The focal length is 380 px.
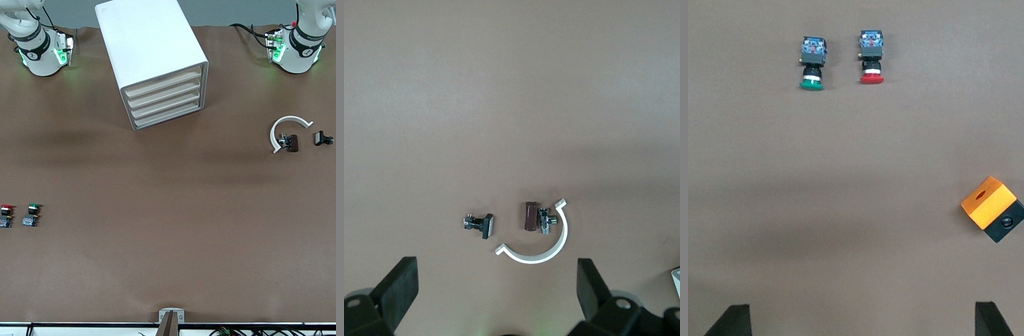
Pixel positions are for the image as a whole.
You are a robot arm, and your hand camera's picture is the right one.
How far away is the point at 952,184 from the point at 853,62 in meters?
0.26

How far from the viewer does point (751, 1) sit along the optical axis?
63.0 centimetres

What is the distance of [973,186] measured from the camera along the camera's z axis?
2.112 ft

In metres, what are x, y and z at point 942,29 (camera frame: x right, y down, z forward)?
(0.141, -0.224, 0.608)

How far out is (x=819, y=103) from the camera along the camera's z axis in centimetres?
64.6

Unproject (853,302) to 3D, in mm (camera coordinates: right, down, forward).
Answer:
(-4, 246, 698)

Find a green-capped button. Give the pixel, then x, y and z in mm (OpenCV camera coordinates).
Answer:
[812,62], at (-67, -167, 612)

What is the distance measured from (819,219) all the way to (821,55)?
276 millimetres

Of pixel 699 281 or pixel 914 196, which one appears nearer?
pixel 914 196

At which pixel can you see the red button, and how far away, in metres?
[871, 55], 0.598 metres

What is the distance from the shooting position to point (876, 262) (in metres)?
0.68

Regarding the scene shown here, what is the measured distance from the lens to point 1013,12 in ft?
1.95

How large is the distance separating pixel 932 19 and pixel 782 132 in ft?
1.02

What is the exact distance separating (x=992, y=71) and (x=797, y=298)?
52.8 centimetres

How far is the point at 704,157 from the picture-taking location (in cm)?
67.9

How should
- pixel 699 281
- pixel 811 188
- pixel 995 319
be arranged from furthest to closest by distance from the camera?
pixel 699 281
pixel 811 188
pixel 995 319

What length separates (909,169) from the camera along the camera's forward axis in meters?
0.65

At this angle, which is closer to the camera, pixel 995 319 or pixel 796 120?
pixel 995 319

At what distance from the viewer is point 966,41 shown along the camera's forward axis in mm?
607
